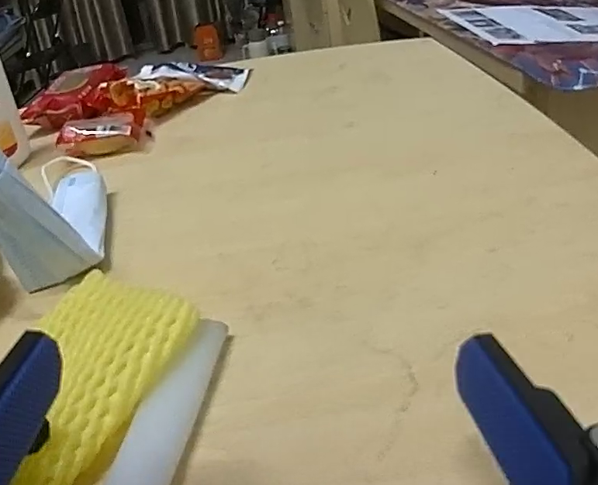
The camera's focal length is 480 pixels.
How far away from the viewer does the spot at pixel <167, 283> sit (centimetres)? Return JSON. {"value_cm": 23.8}
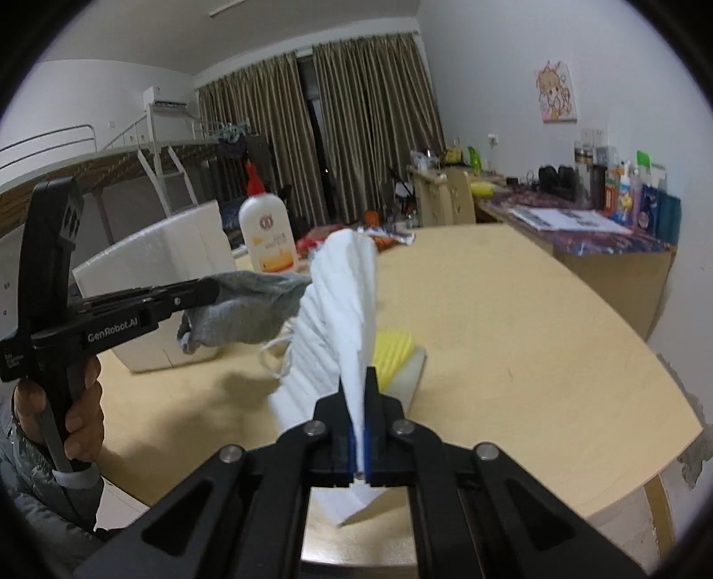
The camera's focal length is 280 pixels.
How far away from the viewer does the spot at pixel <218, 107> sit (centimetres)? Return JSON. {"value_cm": 284.6}
